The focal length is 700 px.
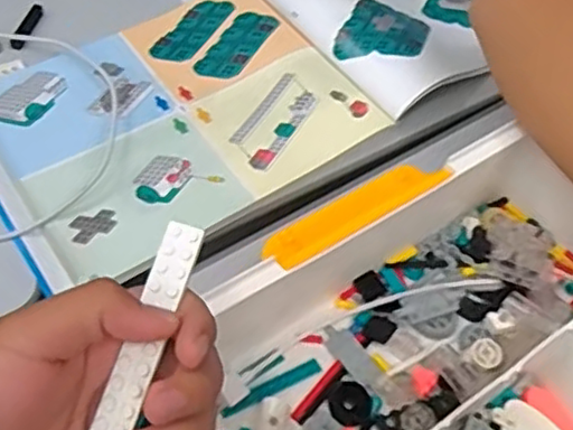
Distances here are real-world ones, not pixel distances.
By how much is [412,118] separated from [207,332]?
329 mm

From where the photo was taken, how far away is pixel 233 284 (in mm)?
361

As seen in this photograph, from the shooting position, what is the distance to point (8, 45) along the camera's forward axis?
1.697 feet

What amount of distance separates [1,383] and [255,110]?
1.054 feet

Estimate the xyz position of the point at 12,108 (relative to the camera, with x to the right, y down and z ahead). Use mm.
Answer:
(-196, -76, 477)

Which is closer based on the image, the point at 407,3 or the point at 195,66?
the point at 195,66

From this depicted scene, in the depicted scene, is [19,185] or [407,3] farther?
[407,3]

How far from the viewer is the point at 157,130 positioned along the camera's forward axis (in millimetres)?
491

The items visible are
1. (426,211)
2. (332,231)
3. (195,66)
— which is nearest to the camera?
(332,231)

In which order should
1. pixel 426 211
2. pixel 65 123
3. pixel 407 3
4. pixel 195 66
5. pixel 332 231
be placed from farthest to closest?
pixel 407 3
pixel 195 66
pixel 65 123
pixel 426 211
pixel 332 231

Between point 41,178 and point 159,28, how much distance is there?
0.17 m

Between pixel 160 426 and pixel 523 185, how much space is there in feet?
1.07

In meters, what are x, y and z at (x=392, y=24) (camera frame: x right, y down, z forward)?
(0.084, -0.153, 0.556)

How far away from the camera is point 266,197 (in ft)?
1.57

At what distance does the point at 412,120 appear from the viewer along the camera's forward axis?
54.9cm

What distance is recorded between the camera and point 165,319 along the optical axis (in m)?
0.27

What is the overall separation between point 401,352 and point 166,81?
253mm

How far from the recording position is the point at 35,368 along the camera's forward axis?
241 millimetres

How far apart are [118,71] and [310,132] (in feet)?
0.50

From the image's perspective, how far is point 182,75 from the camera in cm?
52.4

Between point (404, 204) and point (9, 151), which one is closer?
point (404, 204)

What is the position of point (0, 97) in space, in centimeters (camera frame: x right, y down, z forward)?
(-20.7, -8.4, 48.0)

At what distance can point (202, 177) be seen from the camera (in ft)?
1.57
